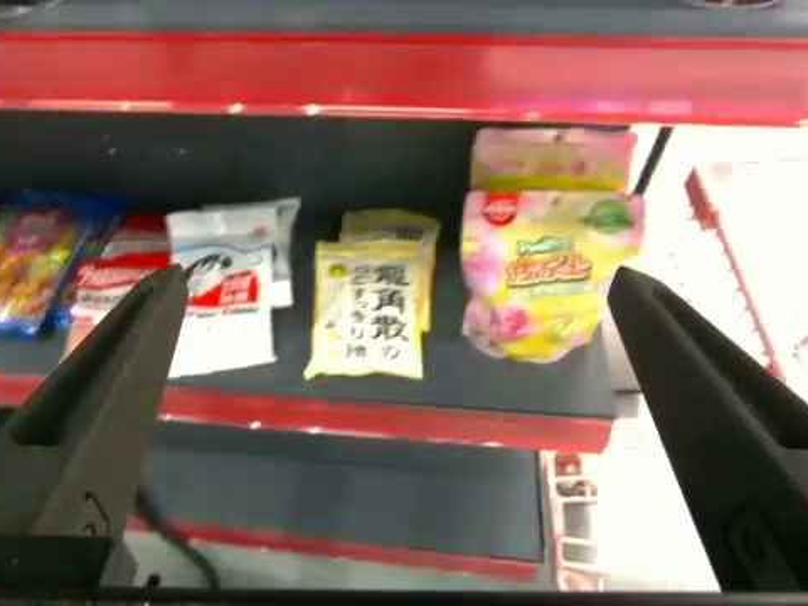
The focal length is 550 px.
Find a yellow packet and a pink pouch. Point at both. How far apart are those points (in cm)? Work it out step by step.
Yellow packet: at (369, 310), depth ~ 65.9 cm
Pink pouch: at (554, 268), depth ~ 54.5 cm
Difference in the image plane ~ 18.6 cm
Depth difference = 65.9 - 54.5 = 11.4 cm
Straight-line distance = sqrt(difference in the image plane**2 + depth difference**2) = sqrt(18.6**2 + 11.4**2) = 21.8 cm
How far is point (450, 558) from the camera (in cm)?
91.0
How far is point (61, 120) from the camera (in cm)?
73.3
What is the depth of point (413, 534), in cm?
92.6
